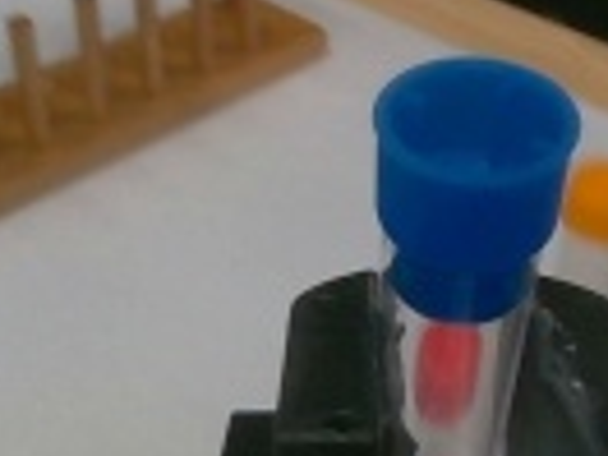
1. What's the depth of the test tube located at (462, 329) in this frame?
[A] 12.1 centimeters
[B] 7.3 centimeters
[C] 19.9 centimeters
B
2. What's the depth of the spot at (462, 269) in this frame?
[A] 6.7 centimeters
[B] 25.2 centimeters
[C] 48.9 centimeters
[D] 13.0 centimeters
A
3. What's the depth of the spot at (587, 140) in this frame?
[A] 46.6 centimeters
[B] 26.9 centimeters
A
